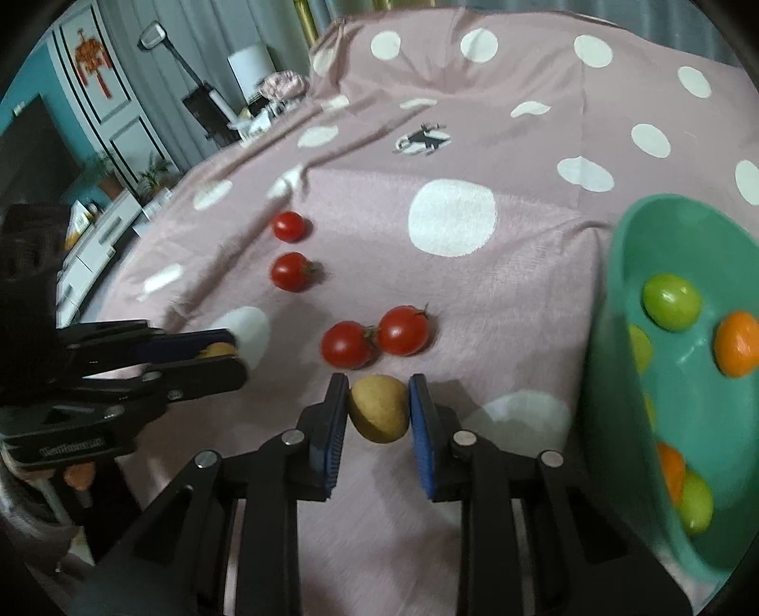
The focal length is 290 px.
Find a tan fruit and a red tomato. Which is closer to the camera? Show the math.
Tan fruit: at (378, 409), depth ~ 10.1 cm
Red tomato: at (404, 328), depth ~ 15.3 cm
Depths: 10.1 < 15.3
Closer: tan fruit
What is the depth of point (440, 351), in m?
0.16
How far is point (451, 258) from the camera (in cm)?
20.2
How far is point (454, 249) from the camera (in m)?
0.20
